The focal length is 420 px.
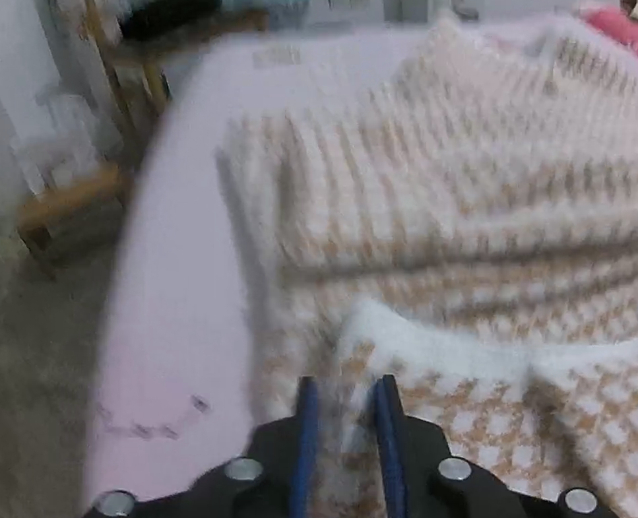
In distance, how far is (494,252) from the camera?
0.165 m

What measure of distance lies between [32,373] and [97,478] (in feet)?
2.708

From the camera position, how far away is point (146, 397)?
0.169 metres

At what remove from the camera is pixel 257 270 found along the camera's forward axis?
210 millimetres

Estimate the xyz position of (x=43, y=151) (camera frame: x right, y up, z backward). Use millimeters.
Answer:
(-855, 349, -1056)

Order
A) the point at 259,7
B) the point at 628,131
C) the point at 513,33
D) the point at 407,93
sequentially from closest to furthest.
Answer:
the point at 628,131
the point at 407,93
the point at 513,33
the point at 259,7

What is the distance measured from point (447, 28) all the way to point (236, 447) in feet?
1.238

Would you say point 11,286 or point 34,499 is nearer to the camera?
point 34,499

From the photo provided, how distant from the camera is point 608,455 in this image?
105 mm

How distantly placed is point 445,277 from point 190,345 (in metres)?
0.118

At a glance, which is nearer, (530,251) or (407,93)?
(530,251)

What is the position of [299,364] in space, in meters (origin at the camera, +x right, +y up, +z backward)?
(-0.007, -0.039, -0.151)

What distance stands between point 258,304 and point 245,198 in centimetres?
6.3

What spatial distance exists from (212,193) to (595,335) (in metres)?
0.231

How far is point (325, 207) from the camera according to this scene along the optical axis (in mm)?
181

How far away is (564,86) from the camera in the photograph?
0.289 metres

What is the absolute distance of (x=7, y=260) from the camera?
3.371 ft

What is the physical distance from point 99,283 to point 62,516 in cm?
54.7

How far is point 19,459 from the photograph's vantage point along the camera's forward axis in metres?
0.602

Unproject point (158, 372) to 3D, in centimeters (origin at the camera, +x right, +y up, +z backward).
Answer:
(-7.5, -5.1, -17.7)

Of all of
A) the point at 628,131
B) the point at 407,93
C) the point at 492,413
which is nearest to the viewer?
the point at 492,413

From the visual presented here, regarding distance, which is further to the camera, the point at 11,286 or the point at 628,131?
the point at 11,286

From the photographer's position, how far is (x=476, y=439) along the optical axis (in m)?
0.122
